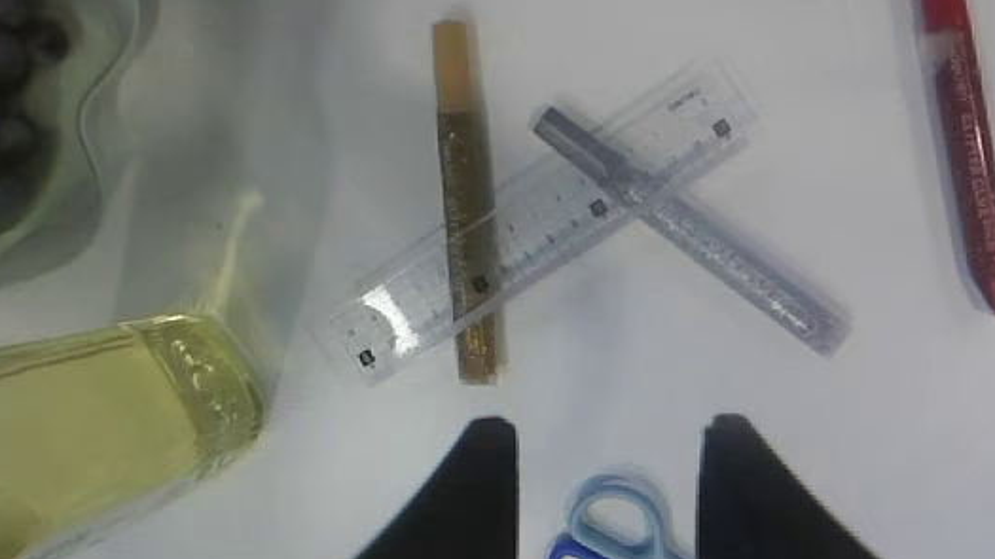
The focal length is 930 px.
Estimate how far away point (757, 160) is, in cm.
32.8
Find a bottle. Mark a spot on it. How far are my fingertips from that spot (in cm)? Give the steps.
Where the fingertips would meet: pixel (606, 482), depth ~ 12.0 cm
Bottle: pixel (105, 423), depth ~ 27.6 cm
Ahead = object depth - fingertip depth = 27.6 - 12.0 = 15.6 cm
Right of the fingertips ~ -14.4 cm
Down from the fingertips ~ 2.3 cm
Total distance = sqrt(ahead**2 + right**2 + down**2) = sqrt(15.6**2 + (-14.4)**2 + 2.3**2) = 21.4 cm
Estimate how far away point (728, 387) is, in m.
0.33
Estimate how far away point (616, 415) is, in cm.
33.8
